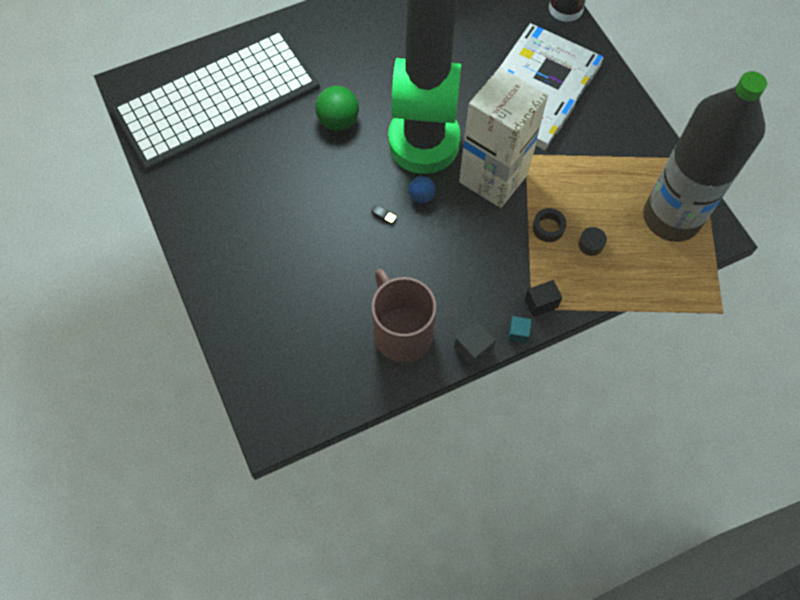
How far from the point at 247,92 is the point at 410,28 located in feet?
1.15

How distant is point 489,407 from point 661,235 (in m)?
0.78

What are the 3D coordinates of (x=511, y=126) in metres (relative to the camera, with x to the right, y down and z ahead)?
(0.143, -0.222, 1.071)

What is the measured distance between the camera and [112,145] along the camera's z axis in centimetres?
218.3

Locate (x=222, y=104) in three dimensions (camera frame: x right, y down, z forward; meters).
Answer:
(-0.276, -0.304, 1.302)

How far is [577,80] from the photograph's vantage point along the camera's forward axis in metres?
1.31

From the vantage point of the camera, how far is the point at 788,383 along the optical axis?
1921mm

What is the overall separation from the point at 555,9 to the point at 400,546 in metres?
1.11

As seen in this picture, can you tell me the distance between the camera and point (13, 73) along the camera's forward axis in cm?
227.6

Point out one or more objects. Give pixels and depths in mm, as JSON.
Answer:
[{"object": "USB stick", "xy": [382, 214], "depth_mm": 1231}]

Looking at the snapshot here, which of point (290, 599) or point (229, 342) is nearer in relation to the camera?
point (229, 342)

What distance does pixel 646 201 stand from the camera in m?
1.24

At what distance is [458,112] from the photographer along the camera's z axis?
1.32 metres

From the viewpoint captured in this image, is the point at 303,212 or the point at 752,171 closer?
the point at 303,212

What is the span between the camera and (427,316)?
1.16 m

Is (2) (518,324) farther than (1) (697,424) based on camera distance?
No

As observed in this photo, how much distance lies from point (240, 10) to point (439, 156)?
1.37m

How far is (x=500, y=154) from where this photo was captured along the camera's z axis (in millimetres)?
1134
